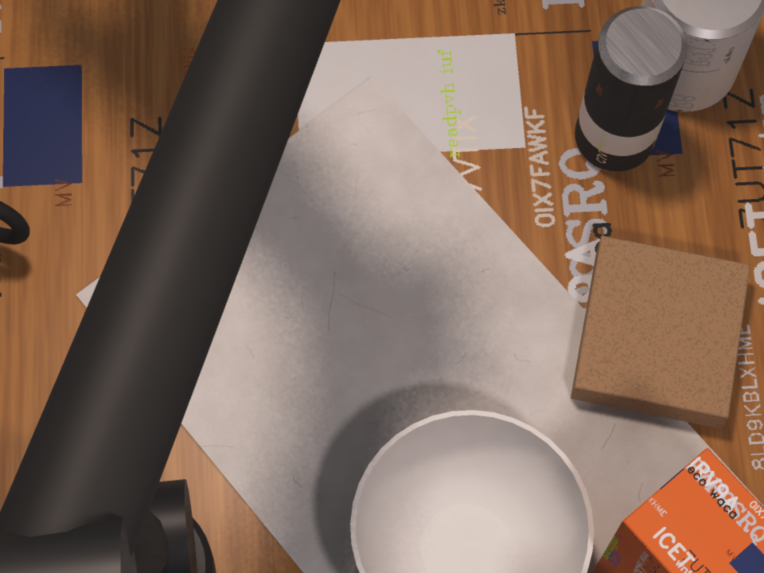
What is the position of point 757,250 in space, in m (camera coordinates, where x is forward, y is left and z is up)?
(1.208, -0.243, 0.023)

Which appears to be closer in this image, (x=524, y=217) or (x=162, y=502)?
(x=162, y=502)

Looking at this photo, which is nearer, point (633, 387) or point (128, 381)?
point (128, 381)

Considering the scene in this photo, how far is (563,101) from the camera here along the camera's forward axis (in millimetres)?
1243

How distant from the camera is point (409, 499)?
1.133m

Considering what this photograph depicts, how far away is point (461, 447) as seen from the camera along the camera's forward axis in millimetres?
1129

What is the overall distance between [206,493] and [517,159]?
0.983 ft

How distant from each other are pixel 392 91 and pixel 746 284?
26.6 centimetres

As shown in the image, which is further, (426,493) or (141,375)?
(426,493)

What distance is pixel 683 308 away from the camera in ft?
3.820

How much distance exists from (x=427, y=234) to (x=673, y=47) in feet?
0.672

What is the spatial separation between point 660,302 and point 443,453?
168 millimetres

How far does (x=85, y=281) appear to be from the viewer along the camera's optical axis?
119.3 centimetres

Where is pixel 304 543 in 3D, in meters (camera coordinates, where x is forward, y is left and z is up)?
(1.134, 0.047, -0.156)

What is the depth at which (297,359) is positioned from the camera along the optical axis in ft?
3.856

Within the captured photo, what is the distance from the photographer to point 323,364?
3.853 ft

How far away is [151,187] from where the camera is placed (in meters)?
0.742
